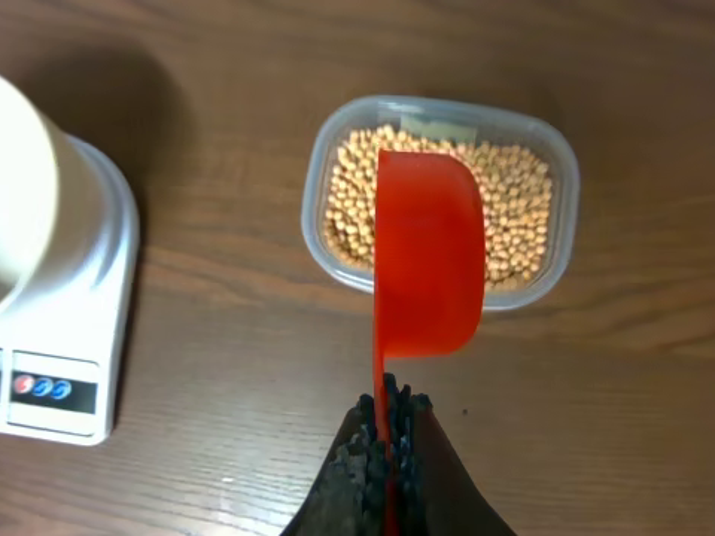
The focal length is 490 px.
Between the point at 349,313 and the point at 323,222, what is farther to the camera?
the point at 349,313

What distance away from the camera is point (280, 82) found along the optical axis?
372mm

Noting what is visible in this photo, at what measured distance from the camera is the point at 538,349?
0.342 m

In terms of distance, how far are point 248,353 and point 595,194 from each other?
0.281 metres

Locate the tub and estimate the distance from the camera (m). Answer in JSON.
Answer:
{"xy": [557, 179], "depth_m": 0.287}

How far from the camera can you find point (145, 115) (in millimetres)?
380

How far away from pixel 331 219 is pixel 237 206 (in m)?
0.100

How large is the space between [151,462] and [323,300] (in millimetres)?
175

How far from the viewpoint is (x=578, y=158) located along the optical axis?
0.351 metres

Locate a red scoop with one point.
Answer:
(426, 249)

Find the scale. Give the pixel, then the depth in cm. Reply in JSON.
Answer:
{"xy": [43, 335], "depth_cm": 35.1}

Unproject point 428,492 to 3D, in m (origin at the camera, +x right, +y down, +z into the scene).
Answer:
(0.009, 0.029, 0.063)

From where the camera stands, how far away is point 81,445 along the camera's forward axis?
1.197 ft

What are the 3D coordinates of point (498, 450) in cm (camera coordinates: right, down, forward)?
(10.0, 12.9, 33.8)

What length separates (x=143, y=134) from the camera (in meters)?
0.379

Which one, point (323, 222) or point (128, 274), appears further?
point (128, 274)

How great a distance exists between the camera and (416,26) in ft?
1.208

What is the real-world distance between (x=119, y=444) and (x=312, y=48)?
0.332 meters

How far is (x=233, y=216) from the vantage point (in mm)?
367
